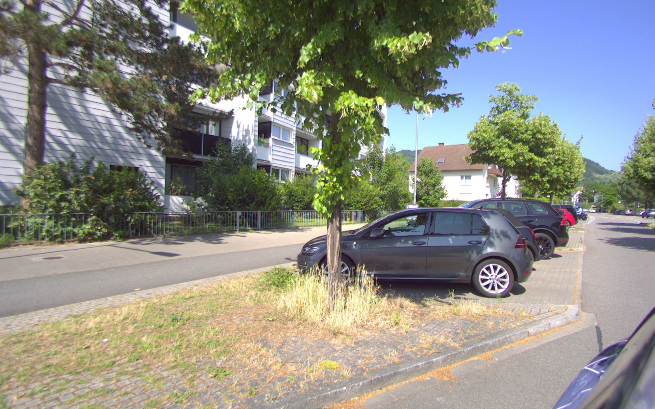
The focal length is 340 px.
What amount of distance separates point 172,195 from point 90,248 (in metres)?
9.18

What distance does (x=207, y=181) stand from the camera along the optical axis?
54.4ft

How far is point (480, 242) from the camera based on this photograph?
18.3ft

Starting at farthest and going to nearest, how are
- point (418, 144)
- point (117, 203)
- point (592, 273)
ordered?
point (418, 144) → point (117, 203) → point (592, 273)

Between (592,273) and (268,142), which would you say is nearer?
(592,273)

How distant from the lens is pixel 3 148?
40.0 ft

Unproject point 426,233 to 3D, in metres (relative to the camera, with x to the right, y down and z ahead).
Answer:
(1.76, 0.54, 5.77)

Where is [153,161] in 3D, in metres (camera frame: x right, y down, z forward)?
(-8.17, -1.84, 16.32)

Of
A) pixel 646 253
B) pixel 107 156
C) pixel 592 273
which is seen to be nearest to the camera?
pixel 592 273

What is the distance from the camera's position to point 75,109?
13833mm

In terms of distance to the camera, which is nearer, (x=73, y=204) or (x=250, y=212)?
(x=73, y=204)

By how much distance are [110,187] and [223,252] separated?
4644 millimetres

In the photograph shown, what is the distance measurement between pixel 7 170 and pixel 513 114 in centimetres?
1836

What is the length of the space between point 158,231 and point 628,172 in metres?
33.6

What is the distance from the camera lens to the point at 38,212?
30.9 feet

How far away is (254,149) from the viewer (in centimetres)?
1702

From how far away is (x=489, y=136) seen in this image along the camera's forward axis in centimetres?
1224

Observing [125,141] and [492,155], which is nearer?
[492,155]

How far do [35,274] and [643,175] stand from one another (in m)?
36.5

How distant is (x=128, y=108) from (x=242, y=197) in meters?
6.84

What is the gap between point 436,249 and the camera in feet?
18.7

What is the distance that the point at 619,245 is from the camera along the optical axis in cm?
1290

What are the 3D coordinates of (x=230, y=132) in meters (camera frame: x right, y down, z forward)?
(-5.54, -3.90, 20.17)
